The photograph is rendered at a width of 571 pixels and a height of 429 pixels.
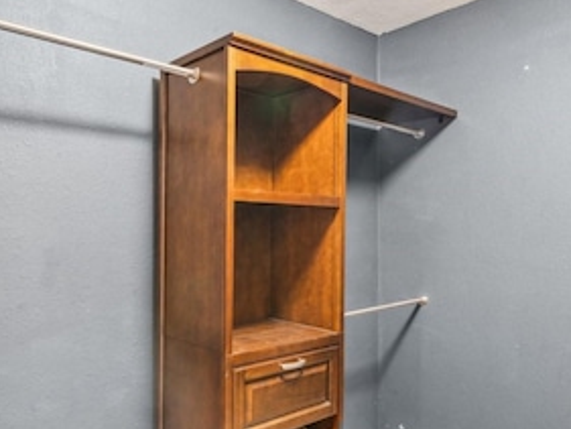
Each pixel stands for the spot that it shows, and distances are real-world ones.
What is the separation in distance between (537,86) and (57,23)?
1.94 m

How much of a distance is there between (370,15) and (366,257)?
1.24m

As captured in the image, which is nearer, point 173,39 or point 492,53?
point 173,39

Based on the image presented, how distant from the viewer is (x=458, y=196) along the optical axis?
7.78 feet

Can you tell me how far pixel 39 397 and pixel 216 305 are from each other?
62 centimetres

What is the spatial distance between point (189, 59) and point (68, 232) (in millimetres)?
686

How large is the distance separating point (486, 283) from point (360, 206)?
69 cm

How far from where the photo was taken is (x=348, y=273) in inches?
96.4

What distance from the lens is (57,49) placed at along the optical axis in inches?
54.4

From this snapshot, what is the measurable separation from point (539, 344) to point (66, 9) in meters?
2.26

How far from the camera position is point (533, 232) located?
217 centimetres

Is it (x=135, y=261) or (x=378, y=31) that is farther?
(x=378, y=31)

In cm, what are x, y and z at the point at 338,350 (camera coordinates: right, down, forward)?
(17, 50, 170)

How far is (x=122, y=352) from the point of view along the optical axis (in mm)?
1496

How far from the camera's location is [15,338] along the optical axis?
4.10ft

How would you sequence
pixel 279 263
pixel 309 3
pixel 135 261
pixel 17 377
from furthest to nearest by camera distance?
1. pixel 309 3
2. pixel 279 263
3. pixel 135 261
4. pixel 17 377

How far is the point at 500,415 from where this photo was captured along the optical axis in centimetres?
220

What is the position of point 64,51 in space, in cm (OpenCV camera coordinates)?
(-72, -51, 139)

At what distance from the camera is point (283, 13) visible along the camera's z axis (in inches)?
85.5

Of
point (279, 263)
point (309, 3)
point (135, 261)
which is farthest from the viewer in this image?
point (309, 3)

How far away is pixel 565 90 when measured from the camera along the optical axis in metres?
2.12

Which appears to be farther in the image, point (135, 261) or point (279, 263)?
point (279, 263)

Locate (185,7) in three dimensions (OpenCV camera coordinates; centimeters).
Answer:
(-41, -79, 176)
